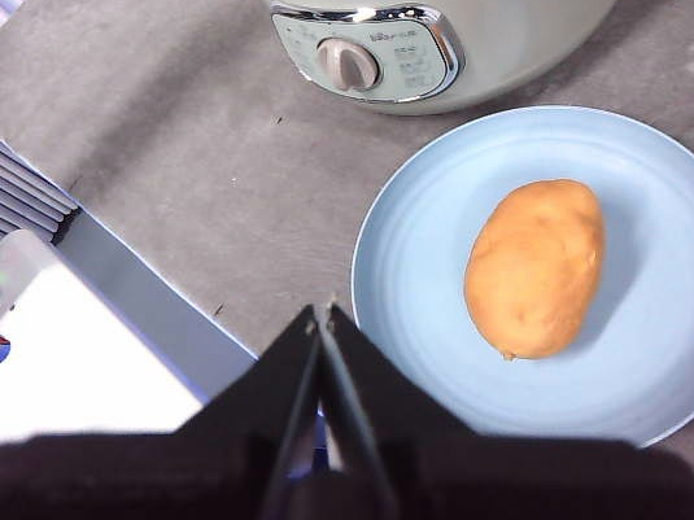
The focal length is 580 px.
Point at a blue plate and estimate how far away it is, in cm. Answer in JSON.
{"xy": [644, 365], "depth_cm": 28.7}
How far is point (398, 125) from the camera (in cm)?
41.9
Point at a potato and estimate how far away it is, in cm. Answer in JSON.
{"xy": [532, 279], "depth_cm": 27.4}
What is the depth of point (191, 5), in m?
0.589
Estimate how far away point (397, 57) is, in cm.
33.1
